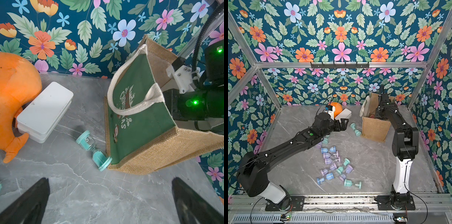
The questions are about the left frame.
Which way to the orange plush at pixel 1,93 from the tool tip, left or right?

Left.

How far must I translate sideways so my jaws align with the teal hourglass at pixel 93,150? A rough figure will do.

5cm to the left.

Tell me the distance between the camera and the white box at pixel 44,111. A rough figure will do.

29cm.

